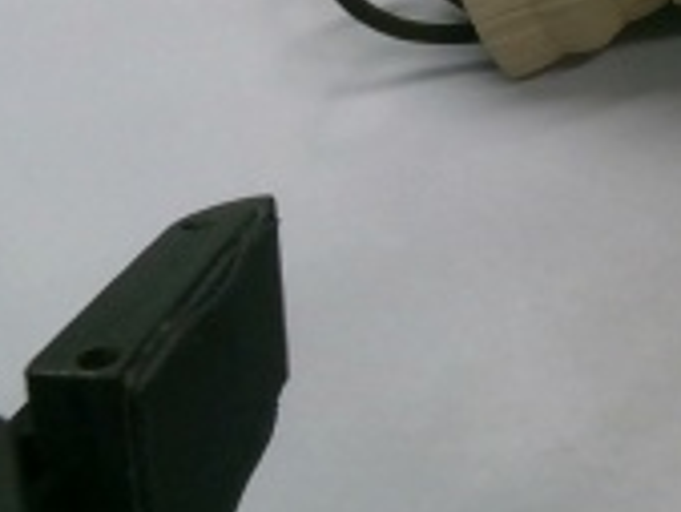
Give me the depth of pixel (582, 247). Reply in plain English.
It's 0.195 meters away.
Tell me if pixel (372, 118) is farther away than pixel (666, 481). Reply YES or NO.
YES
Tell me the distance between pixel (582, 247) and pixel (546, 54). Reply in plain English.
My estimate is 0.057 meters.
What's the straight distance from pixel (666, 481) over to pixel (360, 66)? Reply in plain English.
Roughly 0.142 meters in a straight line.
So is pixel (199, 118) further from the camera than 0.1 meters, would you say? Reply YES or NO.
YES
